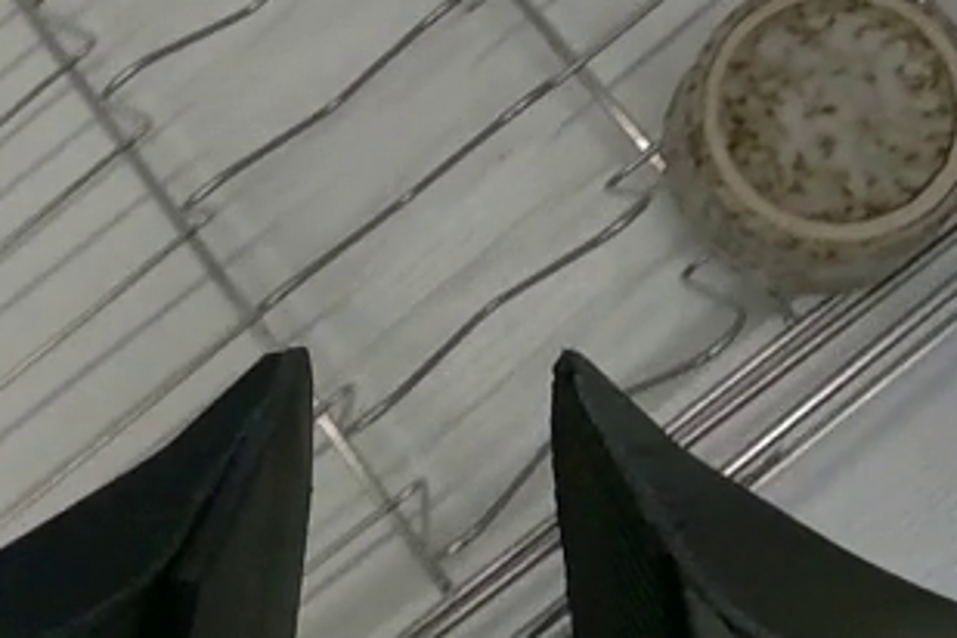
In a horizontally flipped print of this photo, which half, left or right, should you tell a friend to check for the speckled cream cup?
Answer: Left.
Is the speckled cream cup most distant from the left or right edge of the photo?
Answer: Left.
